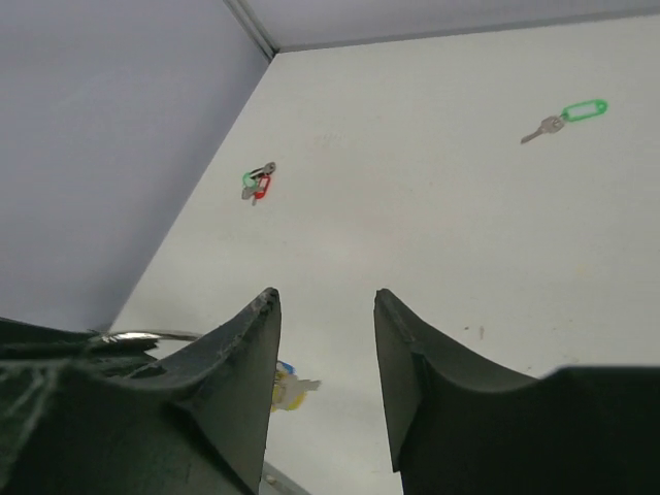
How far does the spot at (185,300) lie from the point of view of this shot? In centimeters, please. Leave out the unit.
67.2
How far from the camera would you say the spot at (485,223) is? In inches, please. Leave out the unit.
19.3
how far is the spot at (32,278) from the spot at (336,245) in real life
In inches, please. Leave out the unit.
20.7
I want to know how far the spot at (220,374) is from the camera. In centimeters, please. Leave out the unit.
7.2
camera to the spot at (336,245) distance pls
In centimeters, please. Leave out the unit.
57.8
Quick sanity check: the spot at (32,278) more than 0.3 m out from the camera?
yes
